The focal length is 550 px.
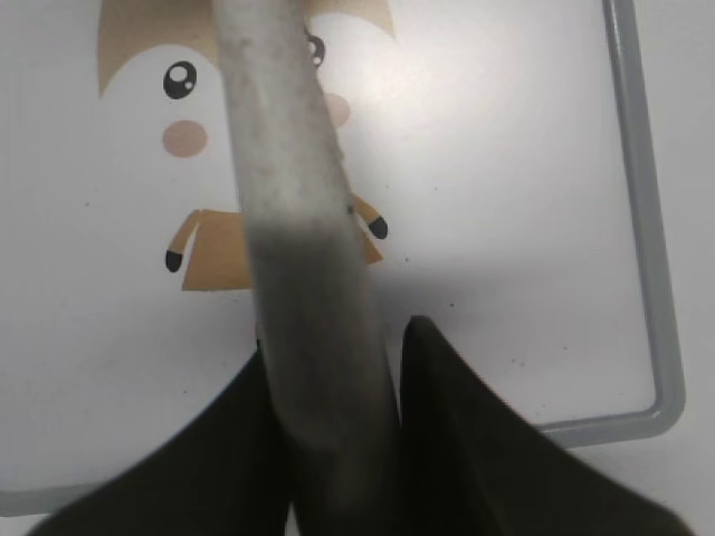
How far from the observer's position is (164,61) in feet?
0.532

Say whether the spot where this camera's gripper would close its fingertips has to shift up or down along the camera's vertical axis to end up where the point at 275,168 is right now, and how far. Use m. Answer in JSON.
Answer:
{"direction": "up", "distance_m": 0.036}

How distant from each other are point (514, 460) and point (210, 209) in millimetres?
121

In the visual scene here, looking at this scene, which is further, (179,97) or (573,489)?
(179,97)

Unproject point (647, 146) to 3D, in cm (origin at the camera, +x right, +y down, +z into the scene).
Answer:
(7.9, -2.8, 15.2)

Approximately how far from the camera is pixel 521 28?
5.98 inches

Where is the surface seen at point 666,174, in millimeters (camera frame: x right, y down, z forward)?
(85, -20, 153)

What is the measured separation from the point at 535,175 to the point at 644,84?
0.122 ft

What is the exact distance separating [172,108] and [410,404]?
0.368 ft

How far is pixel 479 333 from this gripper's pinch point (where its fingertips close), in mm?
54

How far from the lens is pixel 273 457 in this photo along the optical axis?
83 millimetres

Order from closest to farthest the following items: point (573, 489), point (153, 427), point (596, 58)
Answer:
point (573, 489) → point (596, 58) → point (153, 427)

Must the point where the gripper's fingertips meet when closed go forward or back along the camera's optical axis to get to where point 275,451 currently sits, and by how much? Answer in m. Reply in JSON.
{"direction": "back", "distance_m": 0.036}

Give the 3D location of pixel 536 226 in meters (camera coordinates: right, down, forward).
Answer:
(0.050, -0.006, 0.156)

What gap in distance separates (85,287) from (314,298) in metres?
0.125

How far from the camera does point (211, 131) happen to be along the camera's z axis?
0.163 m

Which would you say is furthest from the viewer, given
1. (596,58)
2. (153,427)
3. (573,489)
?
(153,427)

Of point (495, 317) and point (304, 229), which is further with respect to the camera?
point (495, 317)

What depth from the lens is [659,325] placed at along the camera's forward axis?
156mm

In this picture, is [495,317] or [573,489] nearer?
[573,489]

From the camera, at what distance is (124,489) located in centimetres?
6.4

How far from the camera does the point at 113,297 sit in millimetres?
171

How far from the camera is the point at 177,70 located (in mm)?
162

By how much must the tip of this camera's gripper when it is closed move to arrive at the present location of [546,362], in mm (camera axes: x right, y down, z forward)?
(56, 8, 39)

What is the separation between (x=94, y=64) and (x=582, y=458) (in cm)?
18.8

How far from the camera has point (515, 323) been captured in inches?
6.28

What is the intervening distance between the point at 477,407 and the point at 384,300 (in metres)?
0.081
